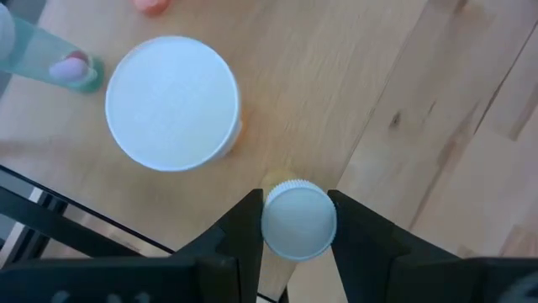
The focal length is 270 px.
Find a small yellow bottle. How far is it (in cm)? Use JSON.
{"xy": [298, 220], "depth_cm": 8.8}
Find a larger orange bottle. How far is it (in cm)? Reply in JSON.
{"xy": [172, 103], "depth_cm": 8.7}
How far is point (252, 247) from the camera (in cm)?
7.8
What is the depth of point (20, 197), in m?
0.123
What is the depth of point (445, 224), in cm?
29.8
